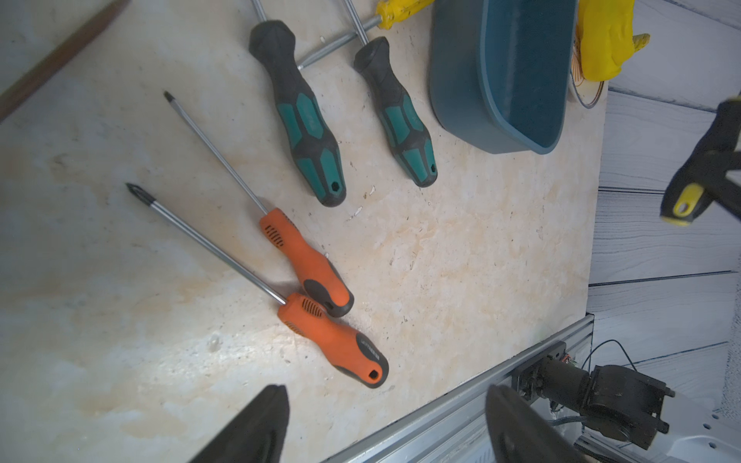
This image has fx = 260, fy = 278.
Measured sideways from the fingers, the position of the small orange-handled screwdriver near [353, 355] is 1.8 cm to the left.
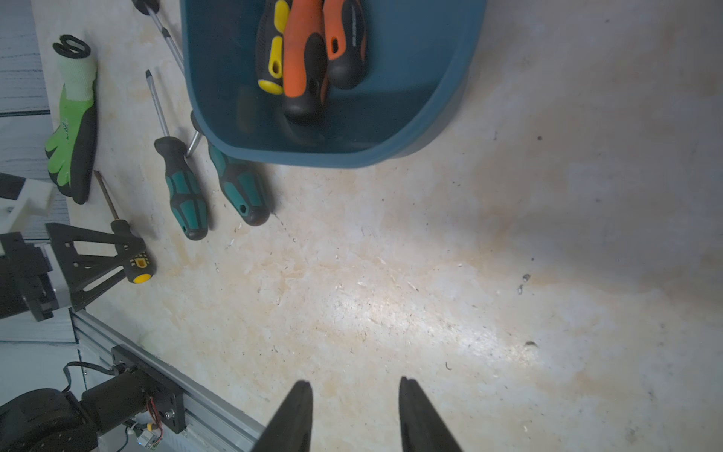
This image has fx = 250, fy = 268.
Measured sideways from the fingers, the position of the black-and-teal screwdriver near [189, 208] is 16.4 cm to the left.
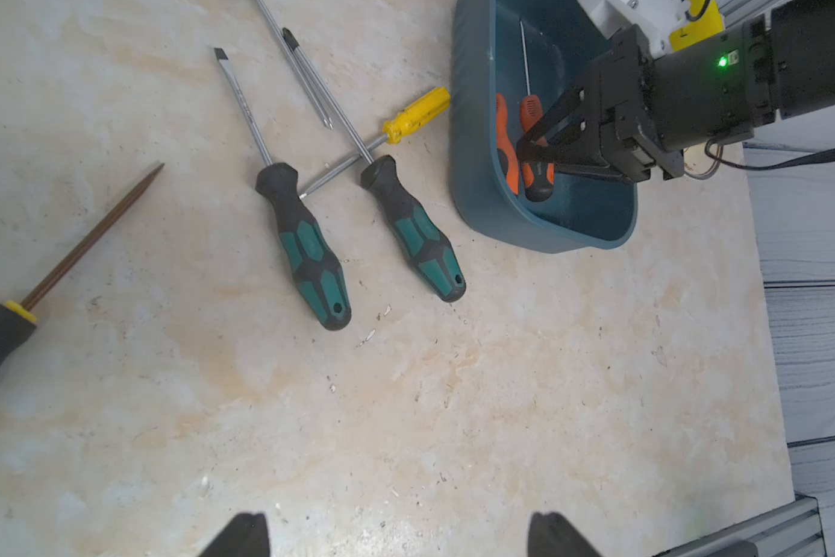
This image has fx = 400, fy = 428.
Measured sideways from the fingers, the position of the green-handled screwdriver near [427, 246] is 2.9 cm to the right.
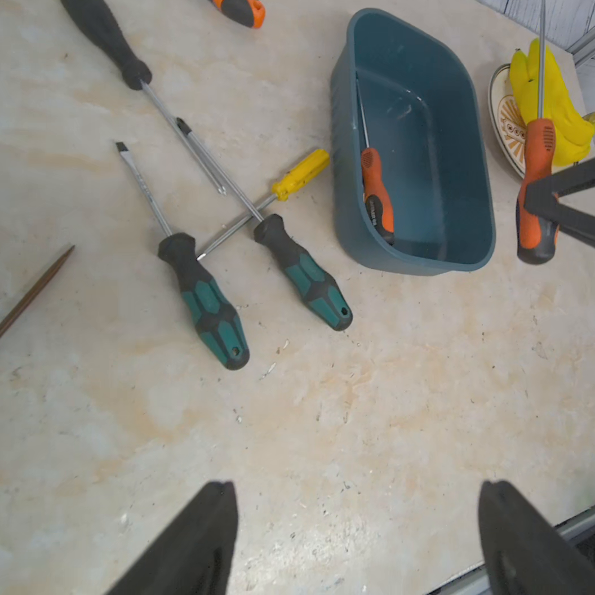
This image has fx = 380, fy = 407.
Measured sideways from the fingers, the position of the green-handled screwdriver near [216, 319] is 9.0 cm to the left.
